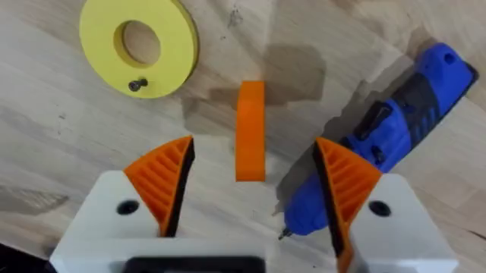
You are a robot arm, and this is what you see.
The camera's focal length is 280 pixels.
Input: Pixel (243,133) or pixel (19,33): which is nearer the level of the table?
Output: Pixel (19,33)
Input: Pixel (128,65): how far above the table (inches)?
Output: 0.6 inches
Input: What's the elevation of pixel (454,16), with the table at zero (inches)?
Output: 0.0 inches
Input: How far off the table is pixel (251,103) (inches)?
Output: 1.9 inches
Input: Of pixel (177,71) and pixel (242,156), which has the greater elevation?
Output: Pixel (242,156)
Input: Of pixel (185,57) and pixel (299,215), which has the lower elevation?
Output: Pixel (185,57)
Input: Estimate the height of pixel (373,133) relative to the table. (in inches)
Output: 1.3 inches
